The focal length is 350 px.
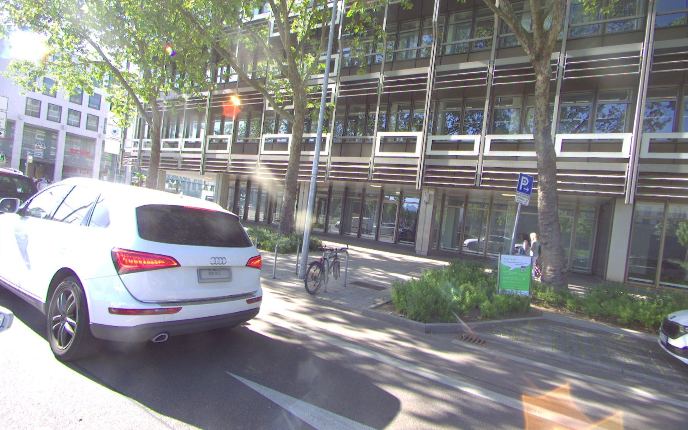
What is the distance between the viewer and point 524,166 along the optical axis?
1375 centimetres

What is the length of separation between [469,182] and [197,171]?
17.3 metres

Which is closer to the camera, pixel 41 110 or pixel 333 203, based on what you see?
pixel 333 203

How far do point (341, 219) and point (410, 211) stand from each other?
1016 centimetres

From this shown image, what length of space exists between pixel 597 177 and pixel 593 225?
4893 millimetres

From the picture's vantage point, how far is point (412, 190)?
19.5 meters

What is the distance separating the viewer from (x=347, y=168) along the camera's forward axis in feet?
62.3

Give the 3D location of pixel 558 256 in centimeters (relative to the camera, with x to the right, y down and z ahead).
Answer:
(563, 82, 937)

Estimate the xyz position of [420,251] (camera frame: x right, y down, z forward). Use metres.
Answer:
(3.66, 1.23, 17.20)

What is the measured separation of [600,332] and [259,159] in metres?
18.1

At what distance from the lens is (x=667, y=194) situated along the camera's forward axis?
11.7m

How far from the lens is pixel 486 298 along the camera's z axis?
7.57 m

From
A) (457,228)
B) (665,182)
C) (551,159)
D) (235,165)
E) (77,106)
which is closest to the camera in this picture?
(551,159)

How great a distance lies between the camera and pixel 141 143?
2707cm

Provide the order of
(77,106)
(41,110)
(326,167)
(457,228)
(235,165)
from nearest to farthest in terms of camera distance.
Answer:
(326,167)
(457,228)
(235,165)
(41,110)
(77,106)

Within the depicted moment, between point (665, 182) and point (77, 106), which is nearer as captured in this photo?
point (665, 182)

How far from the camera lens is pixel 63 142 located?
183ft

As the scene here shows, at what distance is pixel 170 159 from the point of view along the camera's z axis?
2667cm

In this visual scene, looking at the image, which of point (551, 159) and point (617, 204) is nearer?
point (551, 159)

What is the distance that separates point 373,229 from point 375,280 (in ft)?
40.3

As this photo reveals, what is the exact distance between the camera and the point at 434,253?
1836cm

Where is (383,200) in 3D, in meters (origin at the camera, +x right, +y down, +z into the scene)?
(2.29, -1.44, 21.46)

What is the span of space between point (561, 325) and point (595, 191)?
24.9 feet
